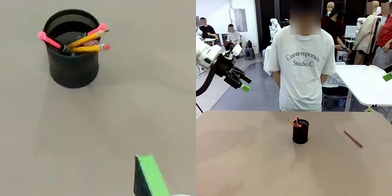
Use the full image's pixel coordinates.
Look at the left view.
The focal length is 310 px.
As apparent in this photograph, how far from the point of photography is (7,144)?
0.467 metres

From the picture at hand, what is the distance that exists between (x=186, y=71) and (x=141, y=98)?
0.097 m

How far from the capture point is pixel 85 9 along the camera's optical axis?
57.4 centimetres

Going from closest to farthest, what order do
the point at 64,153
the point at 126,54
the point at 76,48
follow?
the point at 76,48 → the point at 64,153 → the point at 126,54

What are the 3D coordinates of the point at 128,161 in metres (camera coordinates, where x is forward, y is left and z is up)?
(0.465, -0.048, -0.095)

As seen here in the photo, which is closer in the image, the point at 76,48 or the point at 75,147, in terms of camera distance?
the point at 76,48

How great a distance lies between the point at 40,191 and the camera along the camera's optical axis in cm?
44.2

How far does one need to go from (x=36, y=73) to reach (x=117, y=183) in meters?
0.223

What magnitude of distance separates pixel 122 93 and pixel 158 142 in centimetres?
9.7

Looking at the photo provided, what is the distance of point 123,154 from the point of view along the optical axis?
0.469 meters

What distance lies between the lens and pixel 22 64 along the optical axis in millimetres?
523

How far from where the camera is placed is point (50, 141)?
1.551 ft

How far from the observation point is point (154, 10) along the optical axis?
57.7 cm

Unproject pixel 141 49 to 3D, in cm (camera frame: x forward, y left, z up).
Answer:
(54.3, -7.8, 8.3)

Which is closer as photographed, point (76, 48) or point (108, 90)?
point (76, 48)

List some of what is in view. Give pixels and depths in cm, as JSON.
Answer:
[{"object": "pen holder", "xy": [75, 49], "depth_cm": 43.4}]

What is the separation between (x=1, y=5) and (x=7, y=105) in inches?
8.38

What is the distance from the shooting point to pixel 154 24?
56.5 centimetres
